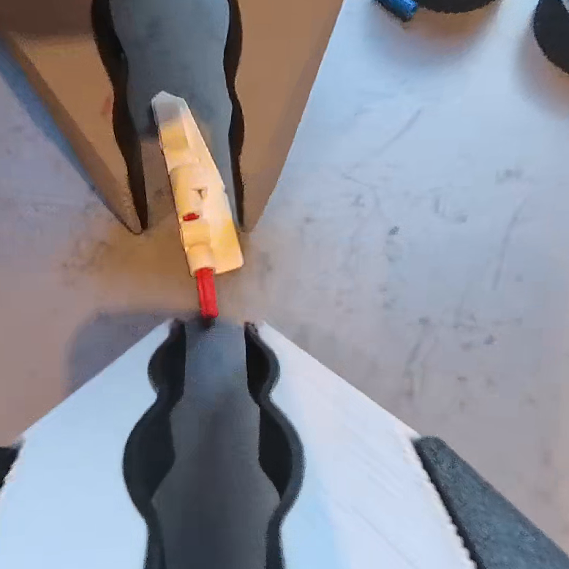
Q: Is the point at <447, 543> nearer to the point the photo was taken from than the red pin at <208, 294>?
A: Yes
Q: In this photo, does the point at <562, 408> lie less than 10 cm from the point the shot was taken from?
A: No
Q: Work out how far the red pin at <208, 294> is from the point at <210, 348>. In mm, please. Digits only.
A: 15
